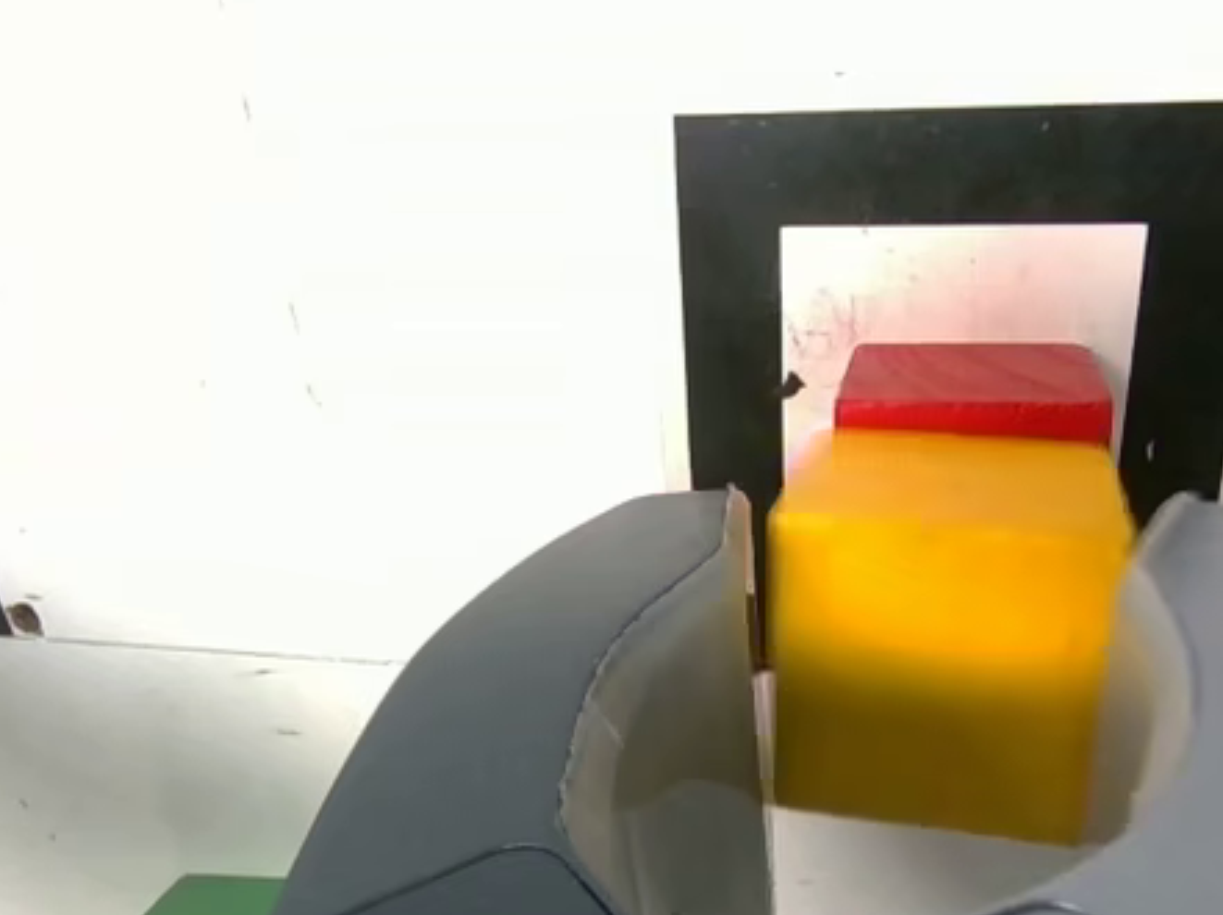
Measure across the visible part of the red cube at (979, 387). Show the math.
True size ≈ 4.1 cm
Opposite edges: (844, 377), (1112, 397)
Apparent size = √((1112 − 844)² + (397 − 377)²) = 269 px
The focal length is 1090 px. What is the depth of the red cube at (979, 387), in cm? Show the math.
Depth = focal length × true size / apparent size = 1090 × 4.1 / 269 = 16.6 cm
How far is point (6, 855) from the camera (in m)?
0.292
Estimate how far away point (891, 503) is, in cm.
12.2
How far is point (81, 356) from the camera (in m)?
0.222
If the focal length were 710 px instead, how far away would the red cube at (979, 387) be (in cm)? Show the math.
Depth = focal length × true size / apparent size = 710 × 4.1 / 269 = 10.8 cm
